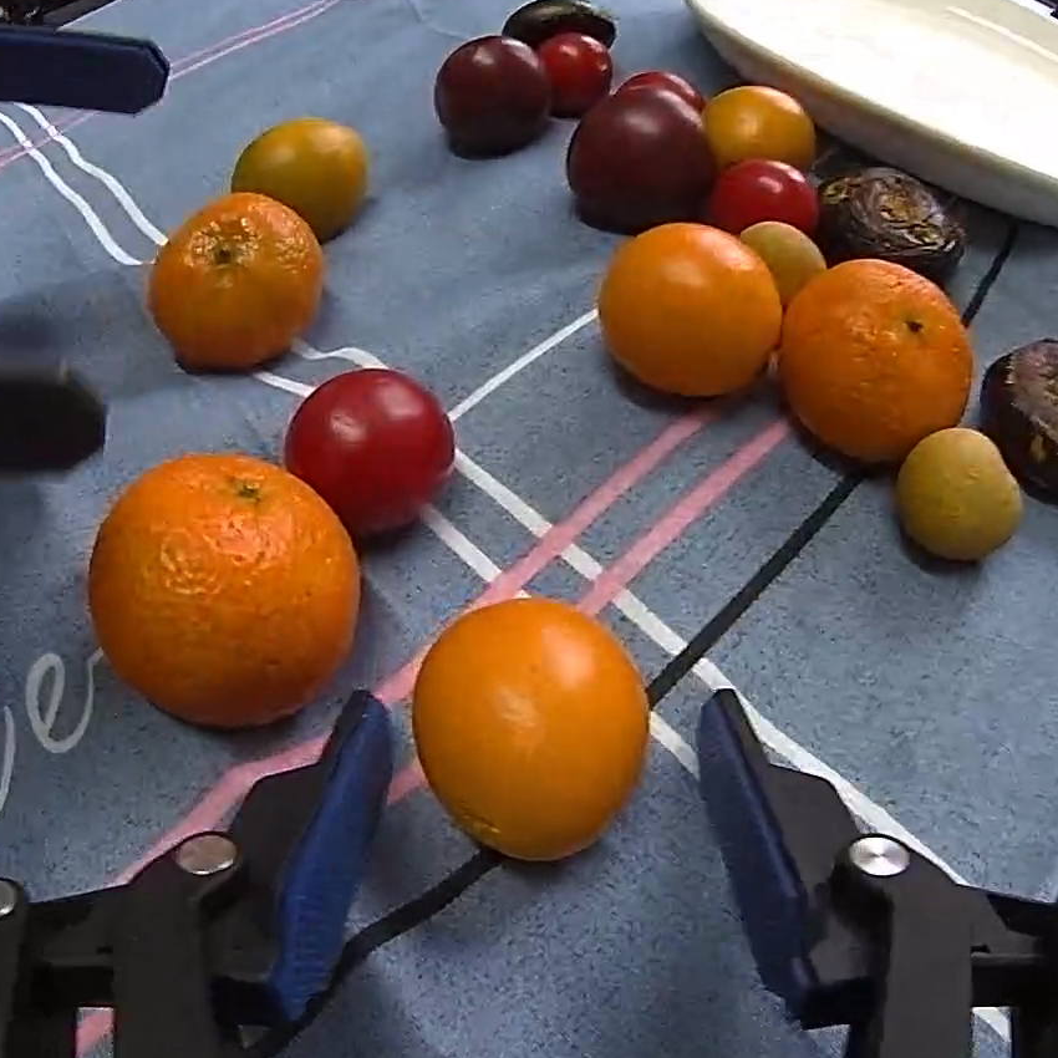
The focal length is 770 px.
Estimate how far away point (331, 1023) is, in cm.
9.1
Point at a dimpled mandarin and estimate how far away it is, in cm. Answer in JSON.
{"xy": [224, 589], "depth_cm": 10.1}
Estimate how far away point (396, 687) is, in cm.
12.7
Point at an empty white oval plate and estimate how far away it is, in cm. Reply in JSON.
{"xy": [951, 85], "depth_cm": 27.0}
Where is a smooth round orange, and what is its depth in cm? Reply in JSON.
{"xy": [529, 726], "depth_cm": 9.5}
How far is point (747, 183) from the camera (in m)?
0.181
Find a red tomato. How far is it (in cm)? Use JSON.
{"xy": [369, 451], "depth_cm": 12.9}
